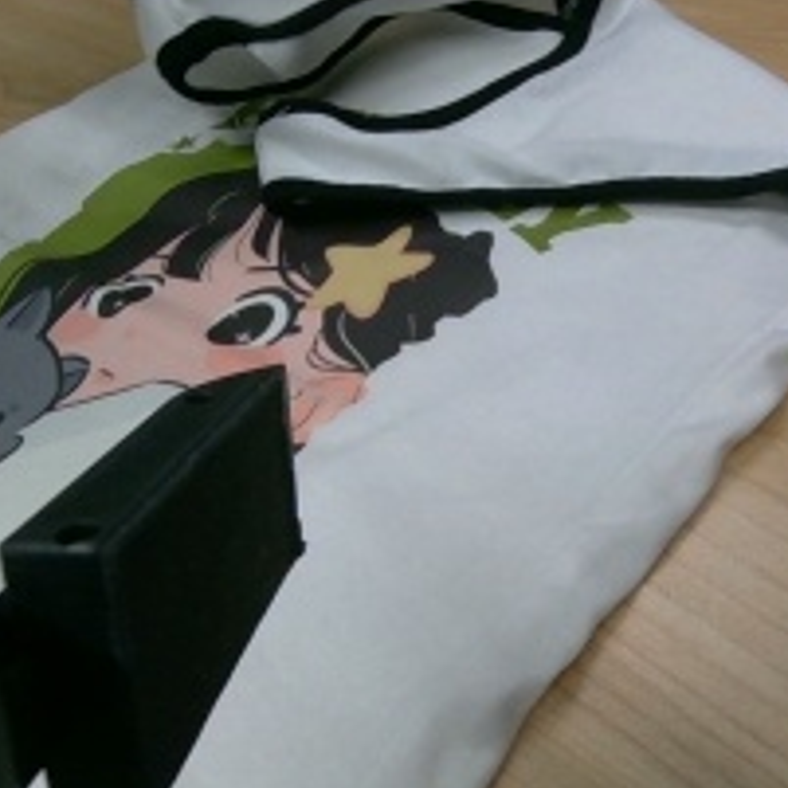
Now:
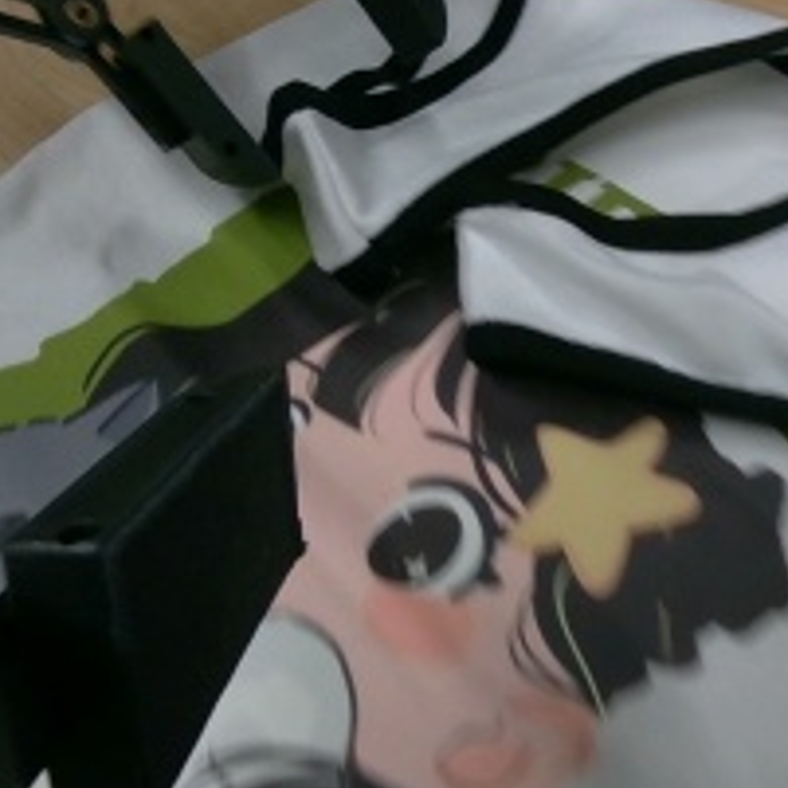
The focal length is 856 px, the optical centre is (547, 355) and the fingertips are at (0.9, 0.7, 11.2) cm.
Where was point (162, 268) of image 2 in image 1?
[48, 230]
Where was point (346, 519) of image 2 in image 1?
[193, 323]
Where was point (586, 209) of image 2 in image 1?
[342, 111]
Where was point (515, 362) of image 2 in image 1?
[305, 215]
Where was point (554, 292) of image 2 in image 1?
[322, 161]
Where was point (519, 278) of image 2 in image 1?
[295, 156]
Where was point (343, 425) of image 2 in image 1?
[188, 281]
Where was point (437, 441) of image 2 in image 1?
[255, 271]
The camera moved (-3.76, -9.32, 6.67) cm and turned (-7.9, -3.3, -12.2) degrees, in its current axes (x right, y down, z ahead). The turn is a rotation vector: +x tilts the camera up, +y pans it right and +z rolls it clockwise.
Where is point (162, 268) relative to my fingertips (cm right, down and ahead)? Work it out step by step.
Match in image 1: (48, 230)
Lens distortion: small
Without the rotation = (48, 230) rotated by (7.9, 3.3, 12.2) degrees = (144, 13)
Shift in y = 13 - 268 = -255 px
Pixels from centre = 13 - 355 = -342 px
Depth = (focal length · move down - pixels from centre · move ahead) / shift = (856 · (-9.32) - (-342) · 6.67) / (-255) = (-7977.92 - (-2281.14)) / (-255) = -5696.78 / (-255) = 22.3 cm
Right of the camera = (x - centre x) · depth / focal length = (162 - 547) · 22.3 / 856 = -10.0 cm
Down from the camera = (y - centre y) · depth / focal length = (268 - 355) · 22.3 / 856 = -2.3 cm
Offset = (right, down, depth) - fingertips = (-10.0, -2.3, 22.3) - (0.9, 0.7, 11.2) = (-10.9, -3.0, 11.1) cm
Between the fingers? no
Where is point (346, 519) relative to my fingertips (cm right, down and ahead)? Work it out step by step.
Match in image 1: (193, 323)
Lens distortion: small
Without the rotation = (193, 323) rotated by (7.9, 3.3, 12.2) degrees = (270, 137)
Shift in y = 137 - 519 = -382 px
Pixels from centre = 137 - 355 = -218 px
Depth = (focal length · move down - pixels from centre · move ahead) / shift = (856 · (-9.32) - (-218) · 6.67) / (-382) = (-7977.92 - (-1454.06)) / (-382) = -6523.86 / (-382) = 17.1 cm
Right of the camera = (x - centre x) · depth / focal length = (346 - 547) · 17.1 / 856 = -4.0 cm
Down from the camera = (y - centre y) · depth / focal length = (519 - 355) · 17.1 / 856 = 3.3 cm
Offset = (right, down, depth) - fingertips = (-4.0, 3.3, 17.1) - (0.9, 0.7, 11.2) = (-4.9, 2.6, 5.9) cm
Between the fingers? no
